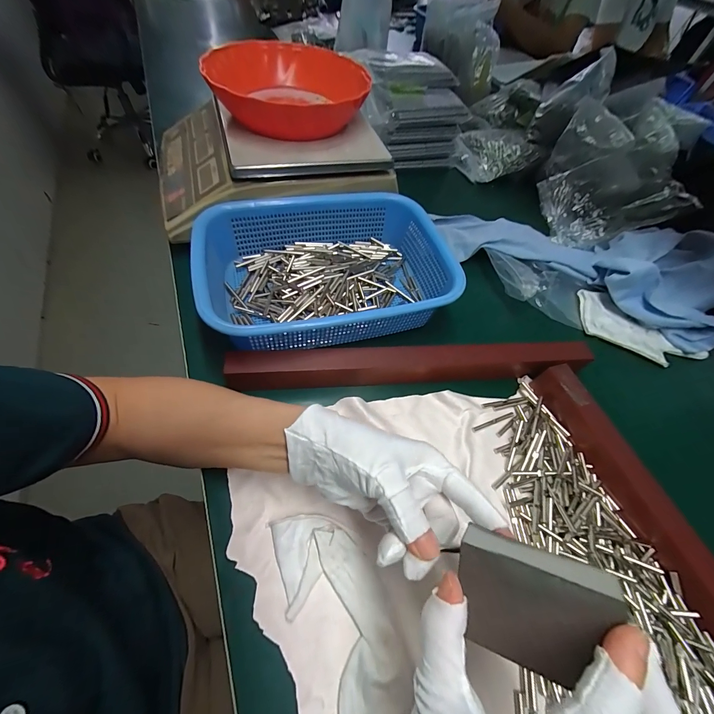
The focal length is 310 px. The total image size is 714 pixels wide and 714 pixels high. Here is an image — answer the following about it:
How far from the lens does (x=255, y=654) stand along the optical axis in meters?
0.22

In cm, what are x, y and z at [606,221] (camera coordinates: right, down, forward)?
(39.8, -21.7, 49.8)

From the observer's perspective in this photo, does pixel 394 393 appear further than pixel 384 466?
Yes

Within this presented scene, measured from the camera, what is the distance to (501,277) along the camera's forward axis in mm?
425

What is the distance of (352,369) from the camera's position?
314 millimetres

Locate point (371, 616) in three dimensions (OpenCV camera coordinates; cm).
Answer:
(1.1, 19.4, 23.3)

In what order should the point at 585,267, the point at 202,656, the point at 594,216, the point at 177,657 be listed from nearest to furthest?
the point at 177,657, the point at 202,656, the point at 585,267, the point at 594,216

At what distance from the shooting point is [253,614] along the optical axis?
0.753 feet

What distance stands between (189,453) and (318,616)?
0.16 meters

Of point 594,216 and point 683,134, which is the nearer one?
point 594,216

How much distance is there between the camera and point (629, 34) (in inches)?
60.69

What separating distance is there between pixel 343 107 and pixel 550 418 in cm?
42.9

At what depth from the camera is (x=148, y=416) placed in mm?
251

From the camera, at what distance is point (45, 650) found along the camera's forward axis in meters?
0.17

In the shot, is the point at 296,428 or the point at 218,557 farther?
the point at 218,557

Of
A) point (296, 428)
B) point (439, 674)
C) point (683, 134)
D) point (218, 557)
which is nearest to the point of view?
point (439, 674)

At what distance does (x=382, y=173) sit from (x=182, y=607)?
1.876 ft

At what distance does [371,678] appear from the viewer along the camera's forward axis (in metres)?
0.21

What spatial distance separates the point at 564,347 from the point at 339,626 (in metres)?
0.35

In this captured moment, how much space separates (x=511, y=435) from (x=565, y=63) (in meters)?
0.78

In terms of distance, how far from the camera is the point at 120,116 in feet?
5.32

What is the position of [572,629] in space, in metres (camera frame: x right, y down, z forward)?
(0.096, 0.121, 0.139)

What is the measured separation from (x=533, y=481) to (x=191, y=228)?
0.47 meters
